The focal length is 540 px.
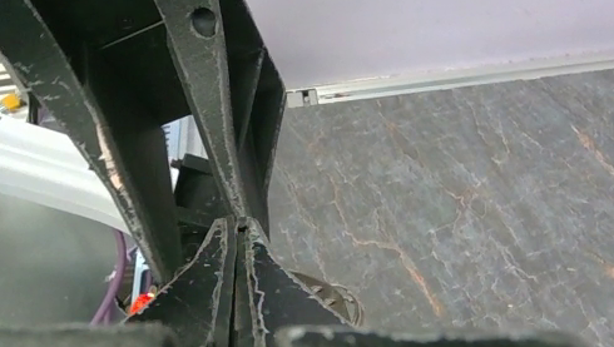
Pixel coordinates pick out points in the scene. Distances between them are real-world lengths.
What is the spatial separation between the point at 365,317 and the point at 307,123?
0.26 m

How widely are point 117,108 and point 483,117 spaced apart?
55.3 centimetres

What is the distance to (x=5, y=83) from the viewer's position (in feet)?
2.45

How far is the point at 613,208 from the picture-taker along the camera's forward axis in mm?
578

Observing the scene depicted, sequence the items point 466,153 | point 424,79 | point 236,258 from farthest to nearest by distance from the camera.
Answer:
point 424,79 > point 466,153 > point 236,258

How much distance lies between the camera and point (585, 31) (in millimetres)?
758

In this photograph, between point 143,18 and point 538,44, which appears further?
point 538,44

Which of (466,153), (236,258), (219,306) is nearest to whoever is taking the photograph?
(219,306)

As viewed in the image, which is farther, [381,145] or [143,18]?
[381,145]

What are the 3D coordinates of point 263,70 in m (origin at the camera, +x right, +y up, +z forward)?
(-0.017, 0.040, 0.211)

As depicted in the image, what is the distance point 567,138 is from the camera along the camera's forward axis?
637 mm

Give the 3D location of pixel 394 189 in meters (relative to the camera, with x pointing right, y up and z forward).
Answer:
(0.093, -0.018, 0.606)

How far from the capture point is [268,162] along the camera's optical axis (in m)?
0.20

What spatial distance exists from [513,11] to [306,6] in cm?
26.4

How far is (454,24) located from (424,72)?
7.4cm

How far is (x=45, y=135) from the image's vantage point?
0.41m

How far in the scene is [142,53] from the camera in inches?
7.61

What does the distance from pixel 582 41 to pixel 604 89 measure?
0.390 feet

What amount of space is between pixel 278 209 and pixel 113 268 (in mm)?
188

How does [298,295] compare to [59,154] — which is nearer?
[298,295]

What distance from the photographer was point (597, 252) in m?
0.55

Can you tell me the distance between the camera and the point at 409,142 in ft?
2.12

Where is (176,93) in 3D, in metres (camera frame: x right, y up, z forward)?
(-0.053, 0.032, 0.214)
